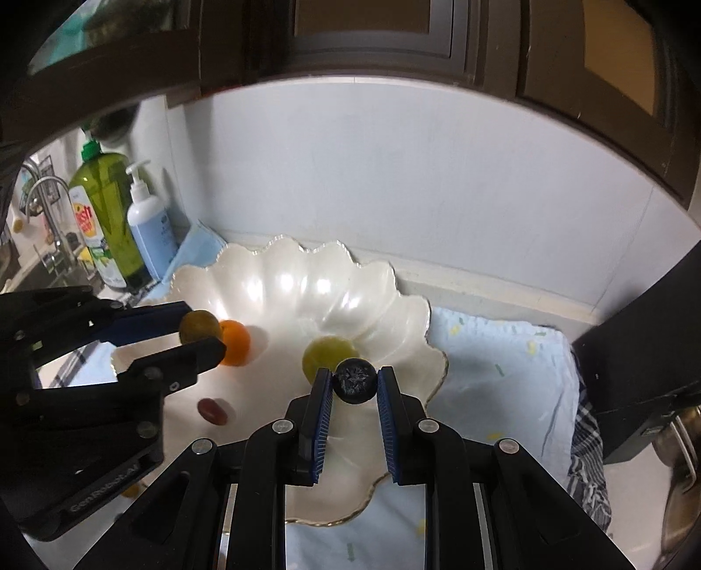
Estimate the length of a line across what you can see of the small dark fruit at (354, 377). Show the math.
Real span ≈ 2.2 cm
Edge pixels: (352, 404), (357, 358)
Apparent span = √((357 - 352)² + (404 - 358)²) = 46 px
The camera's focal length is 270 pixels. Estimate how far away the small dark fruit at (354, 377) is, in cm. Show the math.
Distance from the camera = focal length · real span / apparent span = 270 · 2.2 / 46 = 12.9 cm
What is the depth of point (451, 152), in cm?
20.5
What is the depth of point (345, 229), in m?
0.291
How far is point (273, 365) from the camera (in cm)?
24.7
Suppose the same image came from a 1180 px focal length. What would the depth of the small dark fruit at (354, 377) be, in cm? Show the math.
Distance from the camera = focal length · real span / apparent span = 1180 · 2.2 / 46 = 56.4 cm
